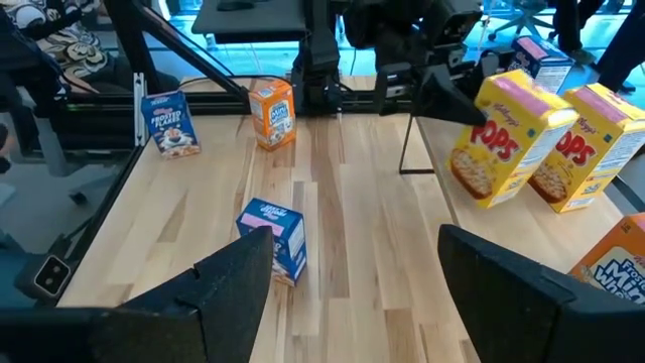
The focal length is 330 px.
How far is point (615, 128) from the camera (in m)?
0.30
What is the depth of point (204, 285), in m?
0.07
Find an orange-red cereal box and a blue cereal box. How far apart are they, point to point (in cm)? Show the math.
Orange-red cereal box: pixel (610, 268), depth ≈ 24.0 cm
Blue cereal box: pixel (164, 107), depth ≈ 58.3 cm
Difference in the image plane ≈ 54.2 cm
Depth difference = 58.3 − 24.0 = 34.3 cm
Straight-line distance = √(difference in the image plane² + depth difference²) = √(54.2² + 34.3²) = 64.1 cm
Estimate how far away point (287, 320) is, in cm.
43.5
